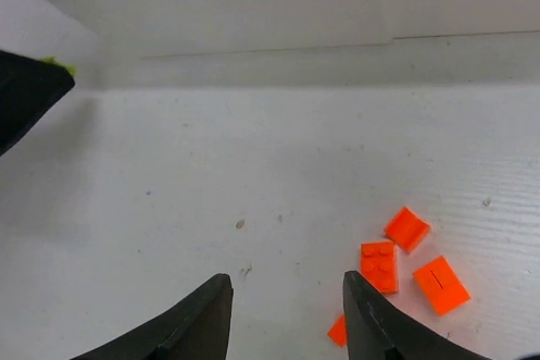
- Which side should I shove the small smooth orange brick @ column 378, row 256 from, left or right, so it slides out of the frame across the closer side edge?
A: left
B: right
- A: left
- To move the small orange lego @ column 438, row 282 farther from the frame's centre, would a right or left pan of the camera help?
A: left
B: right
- A: left
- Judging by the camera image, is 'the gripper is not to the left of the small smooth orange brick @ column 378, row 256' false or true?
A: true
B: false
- B: false
